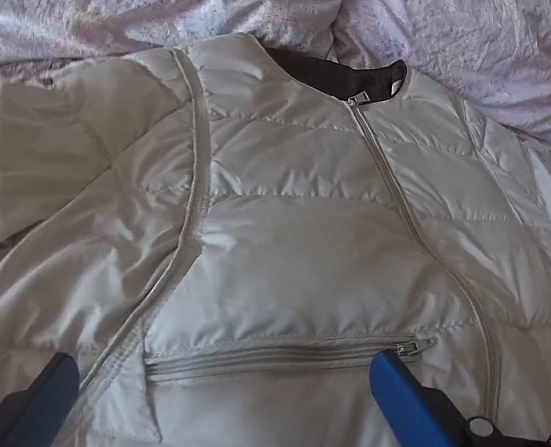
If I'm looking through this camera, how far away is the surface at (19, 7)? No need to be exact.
Around 28 centimeters
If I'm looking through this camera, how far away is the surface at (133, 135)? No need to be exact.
Around 23 centimeters
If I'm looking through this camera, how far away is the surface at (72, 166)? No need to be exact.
Around 19 centimeters
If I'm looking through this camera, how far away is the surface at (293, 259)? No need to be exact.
Around 15 centimeters
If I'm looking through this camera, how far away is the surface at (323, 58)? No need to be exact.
Around 40 centimeters
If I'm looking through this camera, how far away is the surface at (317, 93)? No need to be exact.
Around 33 centimeters
